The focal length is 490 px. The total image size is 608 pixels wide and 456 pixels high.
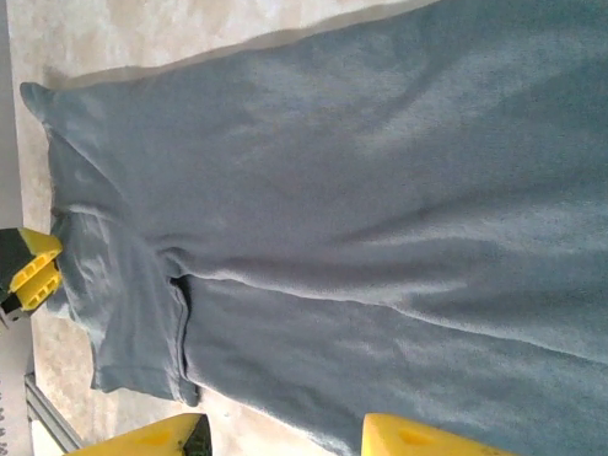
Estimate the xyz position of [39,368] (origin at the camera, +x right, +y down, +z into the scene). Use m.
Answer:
(-0.366, 0.194, 0.641)

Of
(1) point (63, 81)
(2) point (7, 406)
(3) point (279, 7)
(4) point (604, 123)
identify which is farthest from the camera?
(2) point (7, 406)

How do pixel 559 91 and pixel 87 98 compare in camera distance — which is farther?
pixel 87 98

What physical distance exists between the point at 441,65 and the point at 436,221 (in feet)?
0.208

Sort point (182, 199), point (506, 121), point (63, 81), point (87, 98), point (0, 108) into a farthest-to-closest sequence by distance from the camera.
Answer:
point (0, 108) > point (63, 81) > point (87, 98) > point (182, 199) > point (506, 121)

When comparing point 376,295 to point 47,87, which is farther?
point 47,87

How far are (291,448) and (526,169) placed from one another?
0.210 metres

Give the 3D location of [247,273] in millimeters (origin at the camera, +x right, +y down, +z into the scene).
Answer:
(-35, 29, 300)

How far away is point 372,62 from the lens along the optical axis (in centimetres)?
22.3

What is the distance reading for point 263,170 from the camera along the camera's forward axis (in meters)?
0.281

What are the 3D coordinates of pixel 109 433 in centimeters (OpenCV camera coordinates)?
(-20.6, 21.8, 49.1)

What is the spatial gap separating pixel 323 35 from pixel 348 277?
0.393 ft

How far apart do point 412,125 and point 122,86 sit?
0.880ft

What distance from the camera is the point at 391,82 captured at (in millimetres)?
218

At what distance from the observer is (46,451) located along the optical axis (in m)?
0.672

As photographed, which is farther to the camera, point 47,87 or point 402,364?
point 47,87

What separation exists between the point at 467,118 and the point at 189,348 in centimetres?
26.0

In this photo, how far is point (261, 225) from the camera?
0.288 m

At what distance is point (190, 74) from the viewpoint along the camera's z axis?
320 mm

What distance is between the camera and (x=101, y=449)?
72 millimetres

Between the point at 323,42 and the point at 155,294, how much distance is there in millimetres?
241

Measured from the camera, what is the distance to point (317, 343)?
0.265 m

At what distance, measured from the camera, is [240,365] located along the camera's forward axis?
1.037 feet
